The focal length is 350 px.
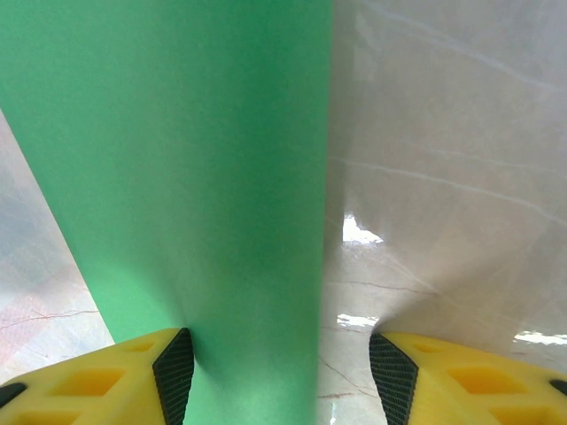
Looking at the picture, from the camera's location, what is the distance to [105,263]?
11.0 centimetres

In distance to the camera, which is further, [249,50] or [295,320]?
[295,320]

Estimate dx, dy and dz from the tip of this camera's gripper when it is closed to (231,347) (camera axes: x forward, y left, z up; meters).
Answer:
(0.004, 0.015, -0.002)

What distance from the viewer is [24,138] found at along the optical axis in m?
0.093

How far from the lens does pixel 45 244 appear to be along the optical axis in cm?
11.9

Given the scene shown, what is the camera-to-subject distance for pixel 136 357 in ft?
0.241

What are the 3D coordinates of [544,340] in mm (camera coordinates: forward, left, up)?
(73, -56, -27)

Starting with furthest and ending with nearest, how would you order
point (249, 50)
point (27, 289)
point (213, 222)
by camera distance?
point (27, 289)
point (213, 222)
point (249, 50)

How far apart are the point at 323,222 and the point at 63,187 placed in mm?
75

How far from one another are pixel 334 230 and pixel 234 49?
41 mm

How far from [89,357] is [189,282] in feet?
0.094

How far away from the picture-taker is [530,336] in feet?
0.242

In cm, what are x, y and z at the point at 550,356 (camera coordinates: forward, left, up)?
(7.4, -5.9, -3.1)

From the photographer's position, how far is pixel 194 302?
0.097 metres

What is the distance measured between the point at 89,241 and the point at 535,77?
11.5 cm

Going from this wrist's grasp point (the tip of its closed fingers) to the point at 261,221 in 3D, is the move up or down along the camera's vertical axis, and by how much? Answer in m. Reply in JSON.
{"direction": "up", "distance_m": 0.033}

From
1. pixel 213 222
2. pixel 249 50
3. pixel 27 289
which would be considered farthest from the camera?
pixel 27 289

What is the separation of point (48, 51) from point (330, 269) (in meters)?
0.079

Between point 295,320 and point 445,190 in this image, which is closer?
point 445,190

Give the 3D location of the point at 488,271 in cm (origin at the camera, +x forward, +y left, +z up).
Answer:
(6.9, -4.2, -1.2)

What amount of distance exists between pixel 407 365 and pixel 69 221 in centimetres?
10.2

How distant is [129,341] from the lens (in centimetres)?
8.1

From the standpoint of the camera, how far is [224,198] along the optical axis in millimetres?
76

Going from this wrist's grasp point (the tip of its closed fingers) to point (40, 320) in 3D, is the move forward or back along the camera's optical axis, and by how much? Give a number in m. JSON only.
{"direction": "forward", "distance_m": 0.061}

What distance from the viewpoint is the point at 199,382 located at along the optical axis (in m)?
0.112

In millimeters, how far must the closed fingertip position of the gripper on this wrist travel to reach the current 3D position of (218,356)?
22

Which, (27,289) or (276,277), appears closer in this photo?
(276,277)
